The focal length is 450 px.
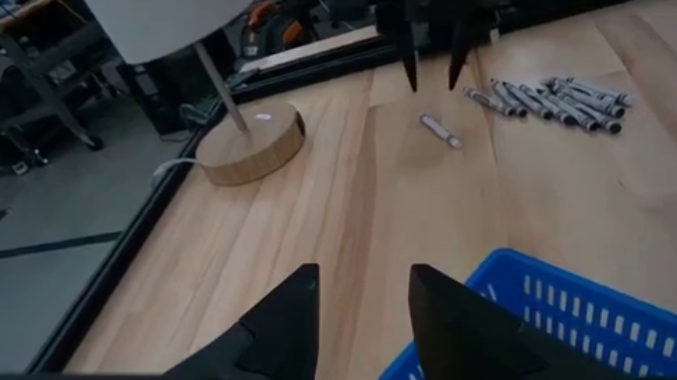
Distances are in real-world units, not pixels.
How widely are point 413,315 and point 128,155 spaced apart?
3.345m

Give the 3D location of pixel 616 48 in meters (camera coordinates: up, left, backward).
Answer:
(0.153, -0.300, -0.494)

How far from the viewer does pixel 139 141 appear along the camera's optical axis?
3.212 meters

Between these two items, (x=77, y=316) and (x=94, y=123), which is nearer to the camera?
(x=77, y=316)

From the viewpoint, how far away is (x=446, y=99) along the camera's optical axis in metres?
0.529

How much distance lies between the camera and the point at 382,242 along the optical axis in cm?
38.1

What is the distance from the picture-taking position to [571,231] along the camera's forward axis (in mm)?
325

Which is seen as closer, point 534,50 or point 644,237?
point 644,237

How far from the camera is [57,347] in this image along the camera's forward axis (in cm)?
39.6

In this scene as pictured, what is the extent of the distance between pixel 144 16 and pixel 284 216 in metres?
0.233

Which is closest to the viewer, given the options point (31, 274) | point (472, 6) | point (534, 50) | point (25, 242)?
point (472, 6)

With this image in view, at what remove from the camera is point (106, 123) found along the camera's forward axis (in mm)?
3809

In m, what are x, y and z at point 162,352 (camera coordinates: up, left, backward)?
(-0.136, 0.147, -0.367)

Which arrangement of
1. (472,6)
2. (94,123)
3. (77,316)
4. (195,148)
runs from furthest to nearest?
(94,123)
(195,148)
(77,316)
(472,6)

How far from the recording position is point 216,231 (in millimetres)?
479

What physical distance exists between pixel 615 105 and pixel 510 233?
0.577ft

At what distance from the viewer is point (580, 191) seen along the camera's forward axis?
1.155 ft

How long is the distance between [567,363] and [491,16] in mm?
380

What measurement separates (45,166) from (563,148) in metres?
4.025

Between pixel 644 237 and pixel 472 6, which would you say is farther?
pixel 472 6

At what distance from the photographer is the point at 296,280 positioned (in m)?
0.093

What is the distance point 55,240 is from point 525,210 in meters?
2.770

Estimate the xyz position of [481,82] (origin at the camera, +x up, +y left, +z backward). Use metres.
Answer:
(0.124, -0.166, -0.532)
